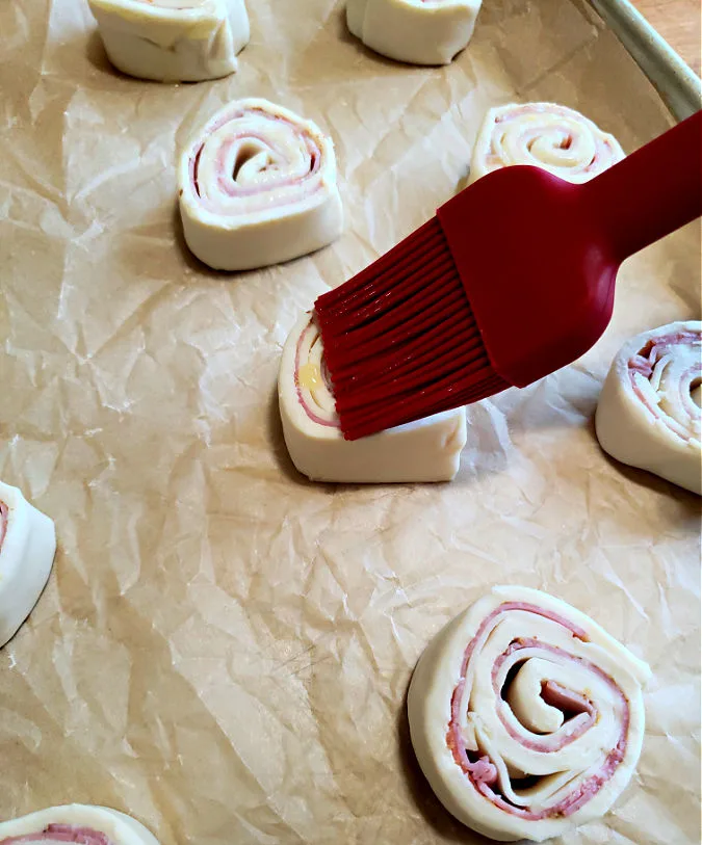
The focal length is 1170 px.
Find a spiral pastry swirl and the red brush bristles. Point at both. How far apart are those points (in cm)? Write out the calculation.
Spiral pastry swirl: at (526, 716), depth ~ 25.8 cm
Red brush bristles: at (403, 339), depth ~ 26.5 cm
Offset in the image plane ~ 8.8 cm
Depth offset = 26.5 - 25.8 = 0.7 cm
Total distance = sqrt(offset in the image plane**2 + depth offset**2) = sqrt(8.8**2 + 0.7**2) = 8.8 cm
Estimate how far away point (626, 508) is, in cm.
30.0
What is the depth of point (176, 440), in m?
0.30
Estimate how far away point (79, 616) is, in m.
0.28
